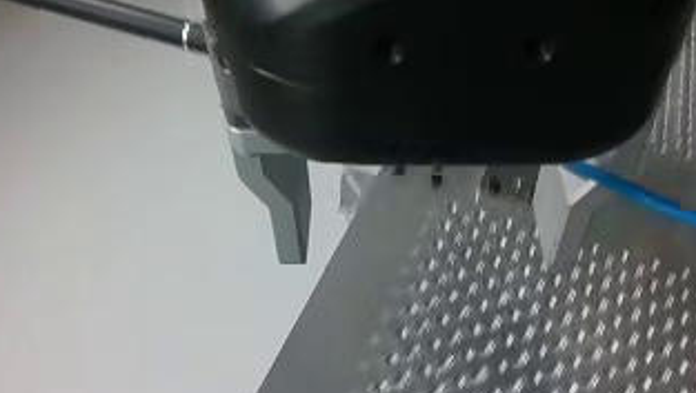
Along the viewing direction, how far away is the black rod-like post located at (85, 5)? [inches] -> 28.7 inches
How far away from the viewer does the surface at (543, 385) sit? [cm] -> 37.8 centimeters
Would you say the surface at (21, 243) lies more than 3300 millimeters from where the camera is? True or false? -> False
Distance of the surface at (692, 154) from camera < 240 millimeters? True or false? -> False
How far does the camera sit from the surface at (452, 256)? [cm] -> 44.9 centimeters
